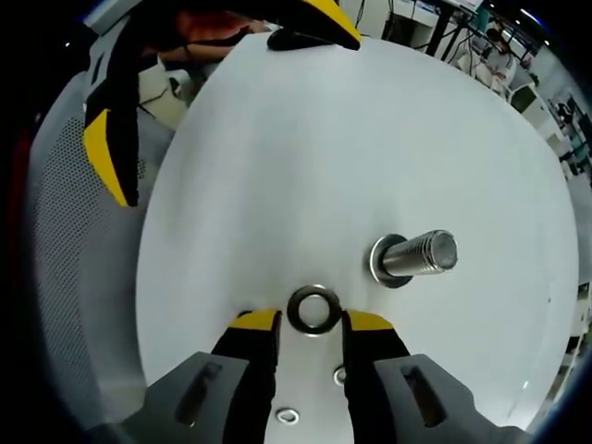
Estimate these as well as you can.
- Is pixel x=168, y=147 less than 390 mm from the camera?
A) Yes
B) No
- A
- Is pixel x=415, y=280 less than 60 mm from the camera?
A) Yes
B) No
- B
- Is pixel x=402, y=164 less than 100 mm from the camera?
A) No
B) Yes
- A
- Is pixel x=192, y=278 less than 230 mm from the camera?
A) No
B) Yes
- B
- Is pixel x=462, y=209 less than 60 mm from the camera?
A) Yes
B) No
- B
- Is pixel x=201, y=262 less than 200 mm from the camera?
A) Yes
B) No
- A
